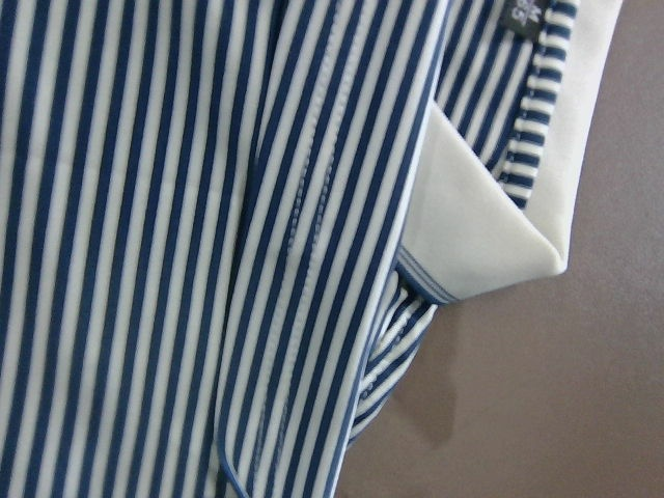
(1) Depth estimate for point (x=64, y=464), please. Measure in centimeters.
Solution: 12.9 cm
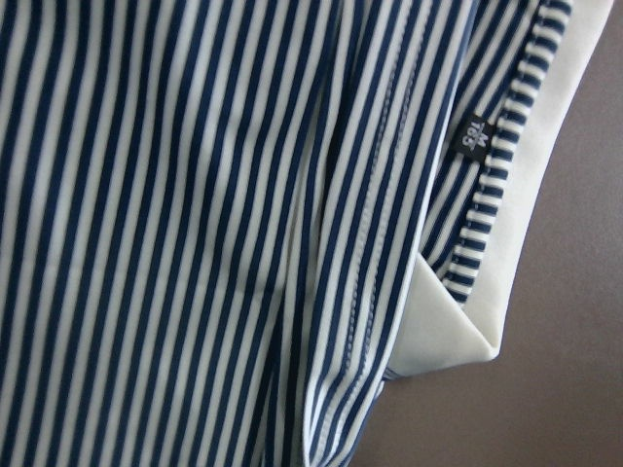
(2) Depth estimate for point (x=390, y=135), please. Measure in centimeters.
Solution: 14.3 cm
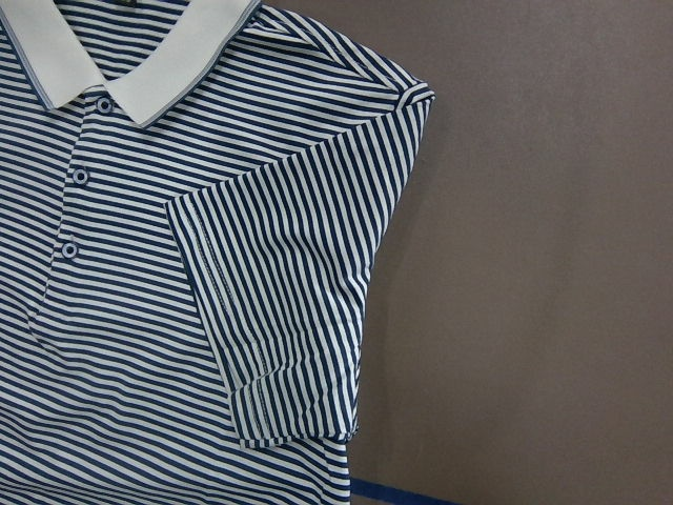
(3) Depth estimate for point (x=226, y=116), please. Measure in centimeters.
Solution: 31.4 cm
